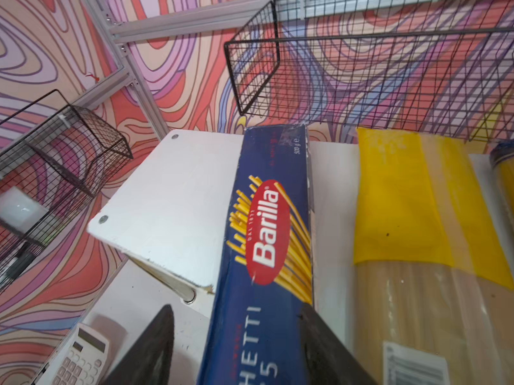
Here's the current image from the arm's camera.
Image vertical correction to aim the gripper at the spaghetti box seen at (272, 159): Up.
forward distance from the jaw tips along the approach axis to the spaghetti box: 0.135 metres.
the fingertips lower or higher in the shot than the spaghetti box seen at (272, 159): Lower.
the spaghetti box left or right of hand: Right.
